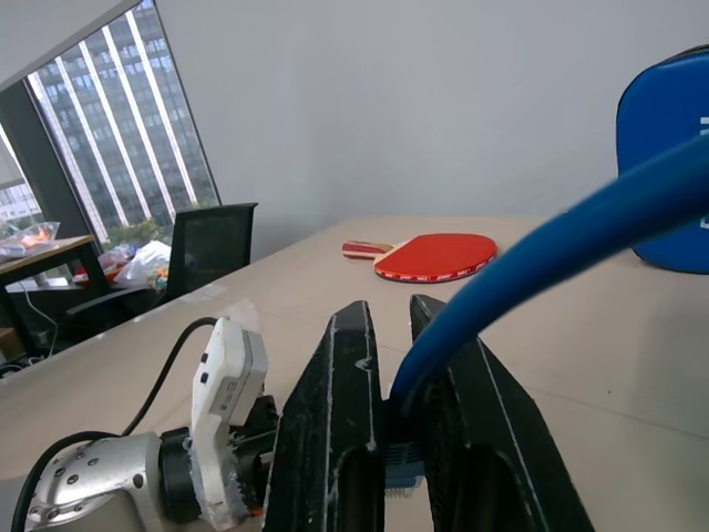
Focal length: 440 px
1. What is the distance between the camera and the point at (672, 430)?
24.2 centimetres.
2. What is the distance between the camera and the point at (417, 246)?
62.4 centimetres.
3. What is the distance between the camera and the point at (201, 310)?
64.1 centimetres.
